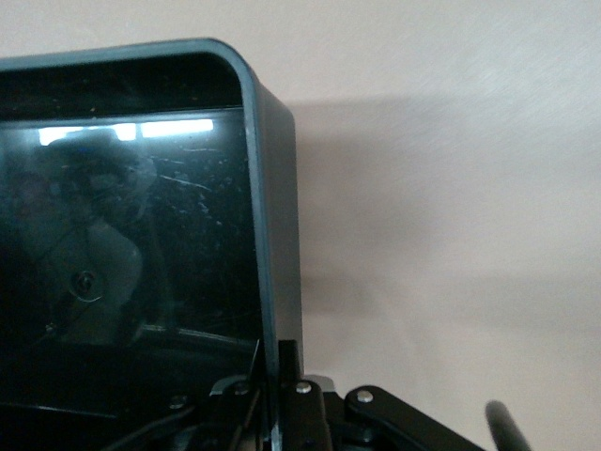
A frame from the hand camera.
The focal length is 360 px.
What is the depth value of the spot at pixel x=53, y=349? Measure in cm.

The z-distance from the camera to the spot at pixel x=53, y=349 is 25.4 cm.

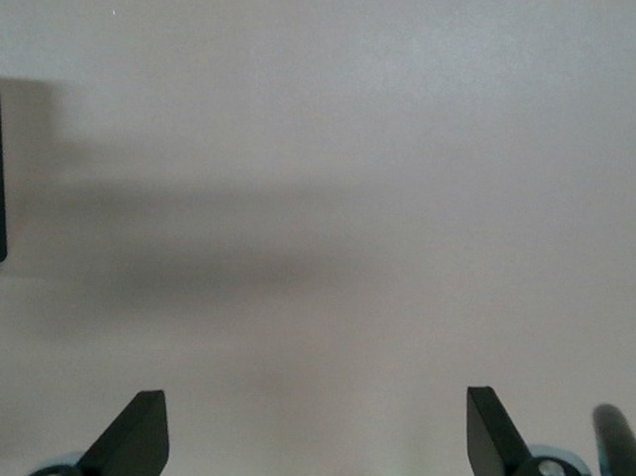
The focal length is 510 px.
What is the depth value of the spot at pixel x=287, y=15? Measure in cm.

The z-distance from the camera to the spot at pixel x=287, y=15 is 57.9 cm.

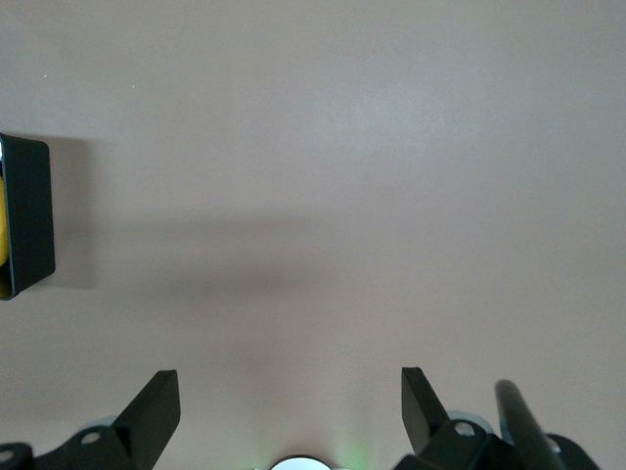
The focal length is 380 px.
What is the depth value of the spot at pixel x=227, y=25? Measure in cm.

The z-distance from the camera to the spot at pixel x=227, y=25 is 57.0 cm.

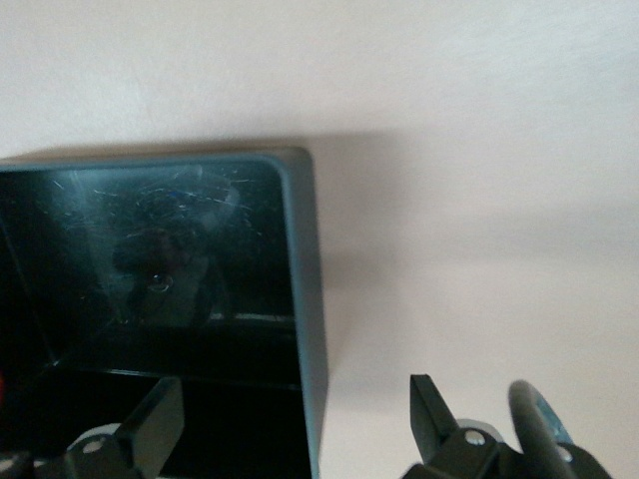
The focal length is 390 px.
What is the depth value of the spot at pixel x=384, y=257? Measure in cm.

The z-distance from the camera to the spot at pixel x=384, y=257 is 30.0 cm.

